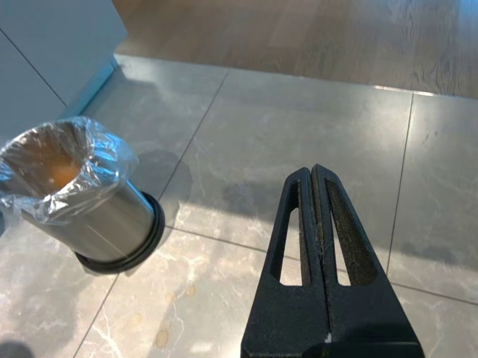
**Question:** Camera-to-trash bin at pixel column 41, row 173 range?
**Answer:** 27.0 inches

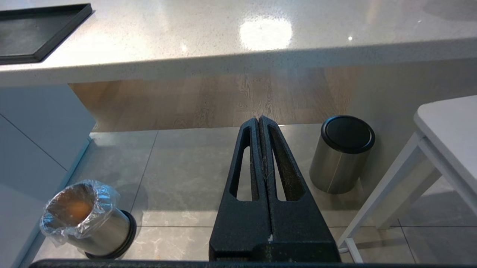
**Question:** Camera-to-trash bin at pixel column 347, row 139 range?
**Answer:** 36.3 inches

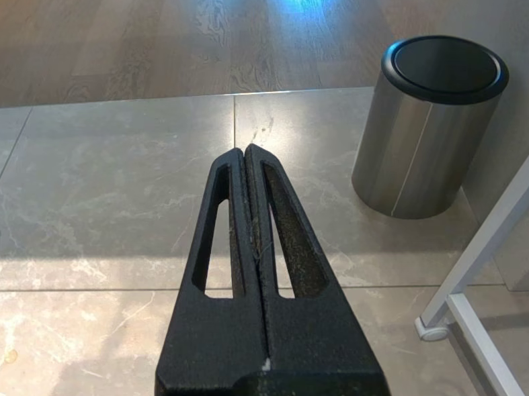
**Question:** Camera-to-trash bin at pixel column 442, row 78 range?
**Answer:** 28.4 inches

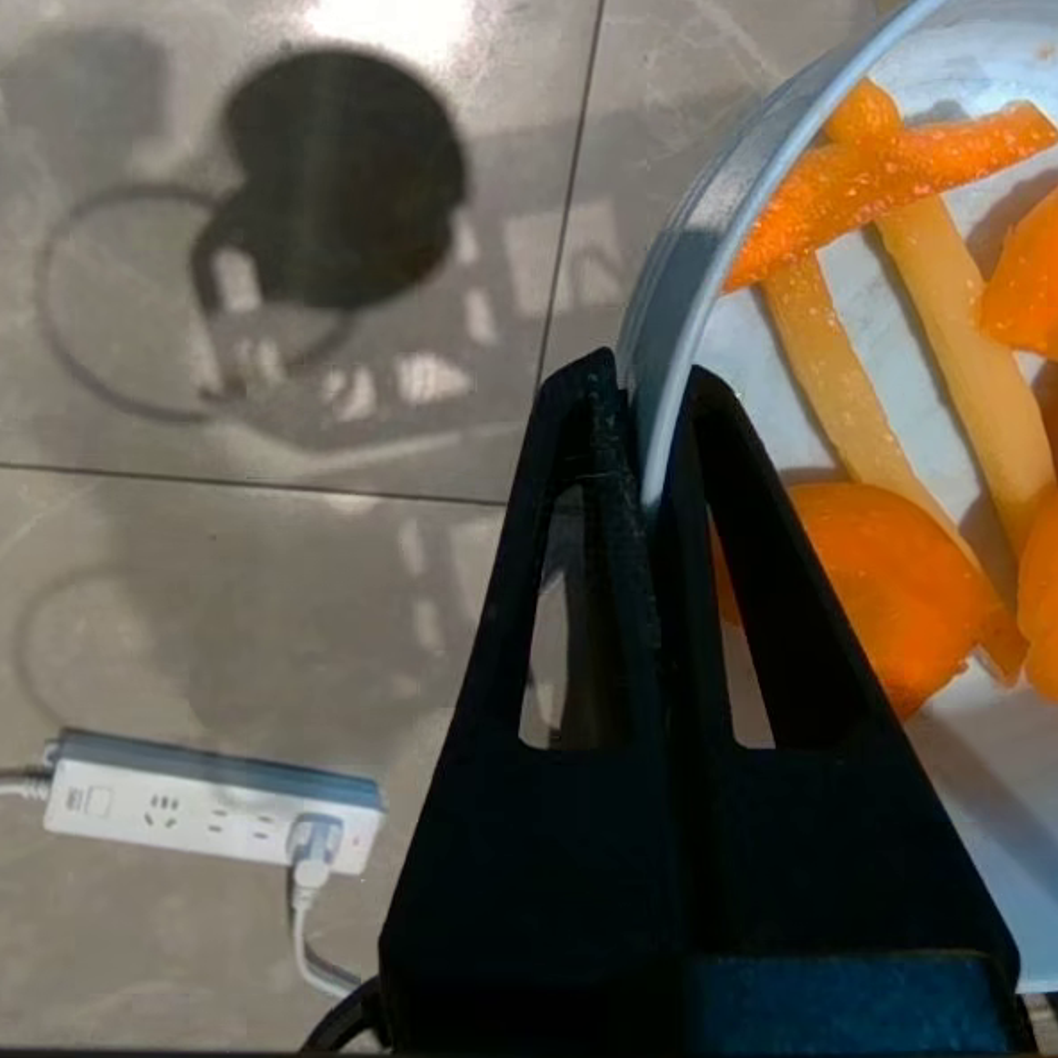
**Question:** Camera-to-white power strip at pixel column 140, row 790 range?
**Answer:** 28.6 inches

